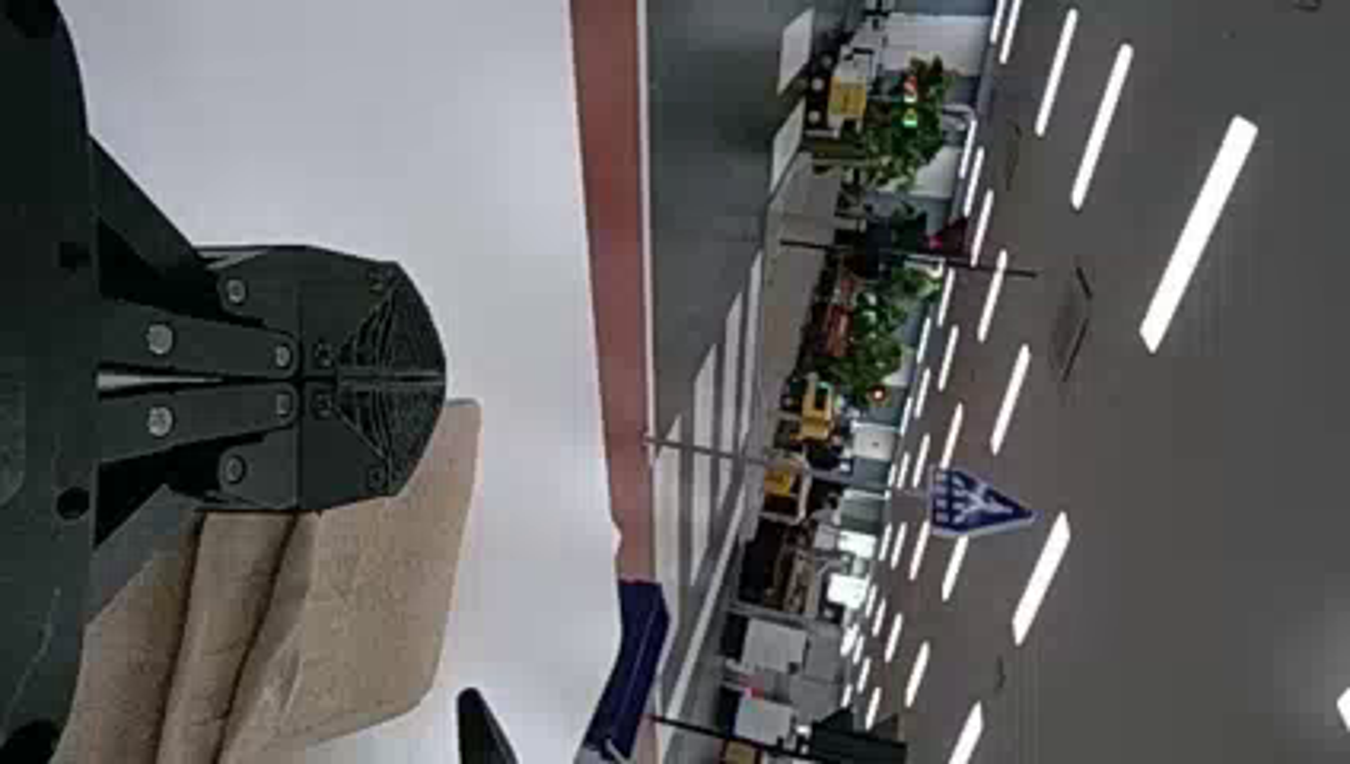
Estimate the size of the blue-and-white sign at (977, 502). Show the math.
True size ≈ 44.6 cm
Edge pixels: (931, 502), (1020, 502)
Size in the image = 1020 − 931 = 89 px
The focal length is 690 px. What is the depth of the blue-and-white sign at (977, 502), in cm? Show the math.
Depth = focal length × true size / size in the image = 690 × 44.6 / 89 = 345.8 cm
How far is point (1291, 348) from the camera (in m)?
2.72
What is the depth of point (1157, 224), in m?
4.07
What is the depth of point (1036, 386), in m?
5.91
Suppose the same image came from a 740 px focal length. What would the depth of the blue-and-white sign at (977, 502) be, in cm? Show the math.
Depth = focal length × true size / size in the image = 740 × 44.6 / 89 = 370.8 cm
